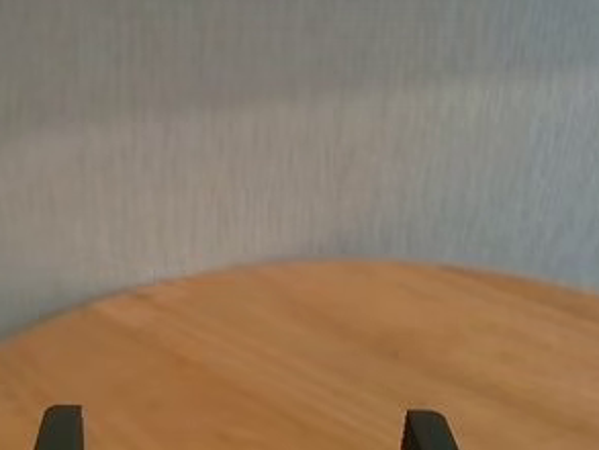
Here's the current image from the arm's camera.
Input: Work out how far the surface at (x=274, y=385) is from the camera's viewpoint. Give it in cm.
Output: 45.2
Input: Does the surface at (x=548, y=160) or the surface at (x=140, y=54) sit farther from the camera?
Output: surface at (x=548, y=160)
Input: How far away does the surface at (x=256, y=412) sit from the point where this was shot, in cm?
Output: 43.1
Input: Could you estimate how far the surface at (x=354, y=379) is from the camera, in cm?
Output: 46.2
